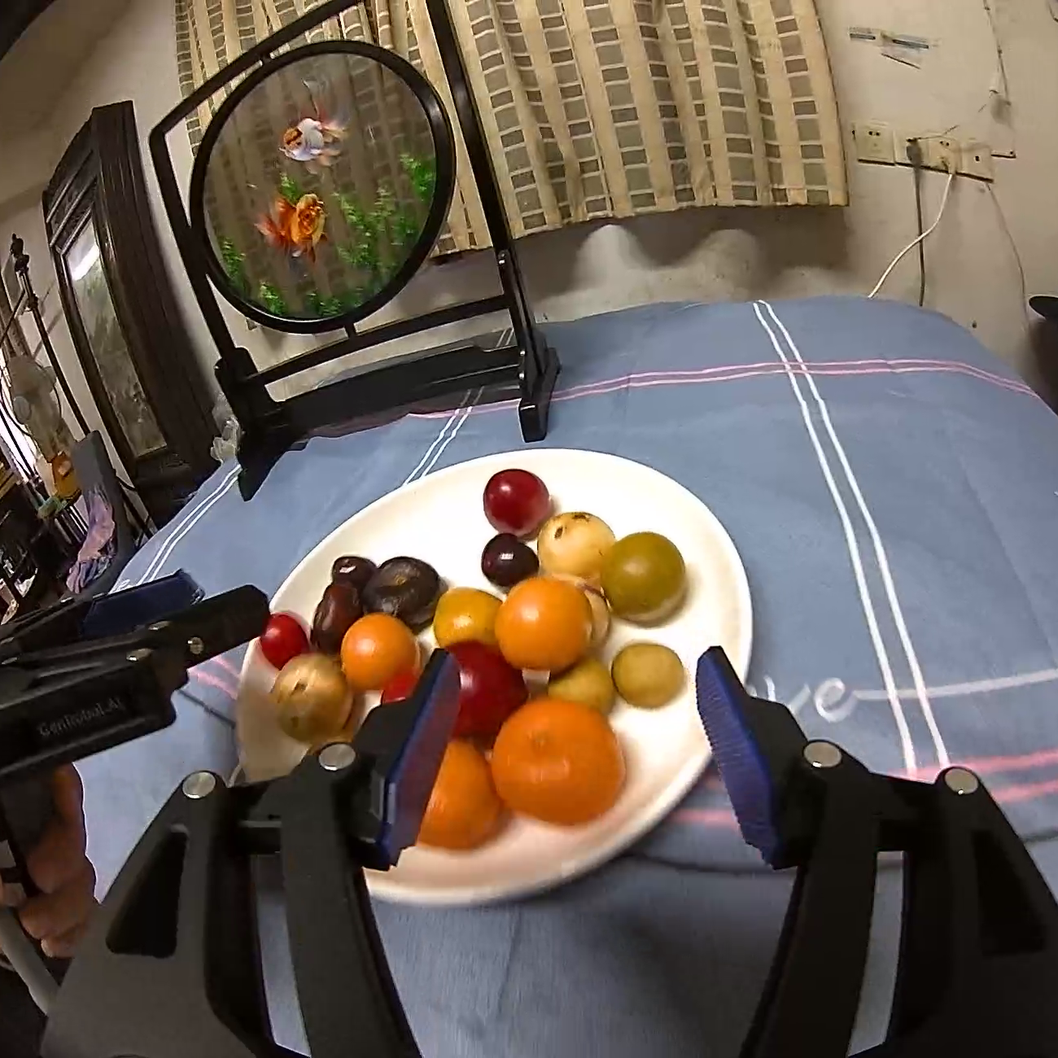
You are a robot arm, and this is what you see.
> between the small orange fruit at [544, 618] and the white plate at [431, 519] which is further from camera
white plate
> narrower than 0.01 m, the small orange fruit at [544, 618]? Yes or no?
no
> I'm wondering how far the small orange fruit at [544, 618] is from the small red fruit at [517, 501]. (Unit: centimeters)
10.8
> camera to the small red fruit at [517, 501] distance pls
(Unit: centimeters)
27.2
